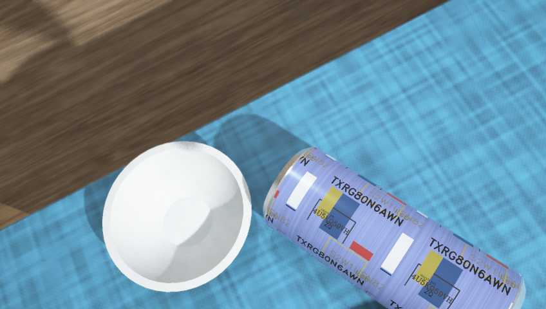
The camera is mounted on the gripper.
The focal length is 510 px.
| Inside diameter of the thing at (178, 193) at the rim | 3.2 in |
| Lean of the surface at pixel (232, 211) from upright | 45° |
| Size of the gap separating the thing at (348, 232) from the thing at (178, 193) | 0.3 in |
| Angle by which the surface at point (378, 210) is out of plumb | 69° |
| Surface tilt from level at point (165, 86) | 90° |
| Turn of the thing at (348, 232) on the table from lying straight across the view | 36° |
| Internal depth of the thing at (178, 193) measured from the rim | 1.0 in |
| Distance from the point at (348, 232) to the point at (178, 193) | 4.8 in |
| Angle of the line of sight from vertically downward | 21° |
